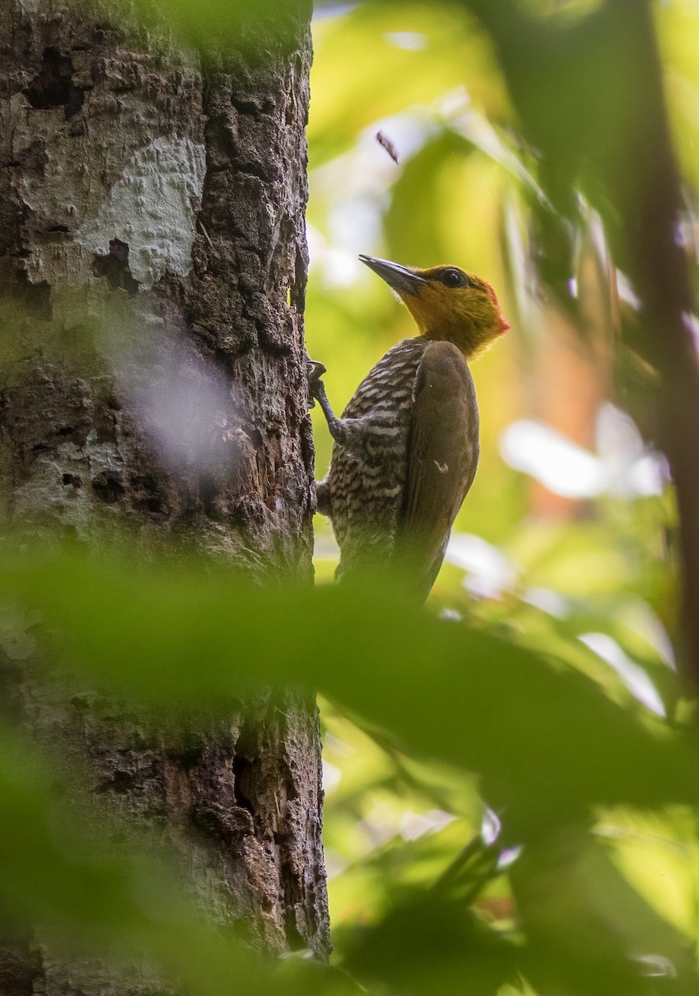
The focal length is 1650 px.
would the woodpecker be more than 9.6 centimetres across
Yes or no?

no

From where this photo was taken, how far away is the woodpecker?

Around 51.1 centimetres.

